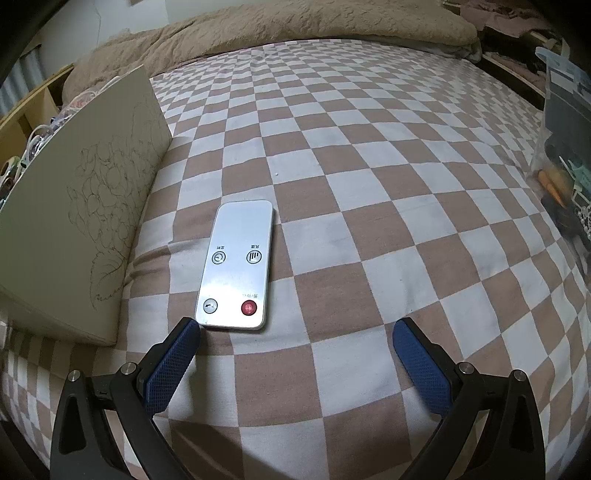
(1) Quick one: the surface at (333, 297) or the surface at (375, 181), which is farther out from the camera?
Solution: the surface at (375, 181)
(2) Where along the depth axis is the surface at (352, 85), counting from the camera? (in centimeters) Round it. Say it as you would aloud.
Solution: twenty-nine centimetres
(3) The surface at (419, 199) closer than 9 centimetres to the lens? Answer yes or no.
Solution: no
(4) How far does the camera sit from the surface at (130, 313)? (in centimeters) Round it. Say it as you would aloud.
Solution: twelve centimetres
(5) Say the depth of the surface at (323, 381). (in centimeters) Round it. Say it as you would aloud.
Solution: nine centimetres
